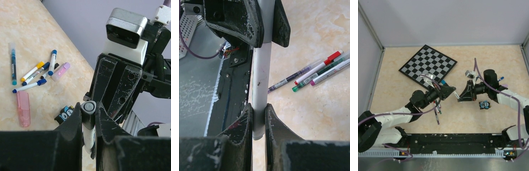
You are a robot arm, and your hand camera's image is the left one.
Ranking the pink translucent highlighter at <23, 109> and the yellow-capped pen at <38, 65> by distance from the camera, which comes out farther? The yellow-capped pen is more distant.
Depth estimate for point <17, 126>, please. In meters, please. It's 0.321 meters away.
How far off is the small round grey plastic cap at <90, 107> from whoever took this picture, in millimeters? Looks like 130 millimeters.
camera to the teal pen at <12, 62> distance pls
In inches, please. The camera is 15.6 inches from the teal pen at <12, 62>.
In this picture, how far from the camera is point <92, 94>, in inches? 8.3 inches.
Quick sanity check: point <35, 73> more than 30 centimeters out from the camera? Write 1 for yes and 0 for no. 1
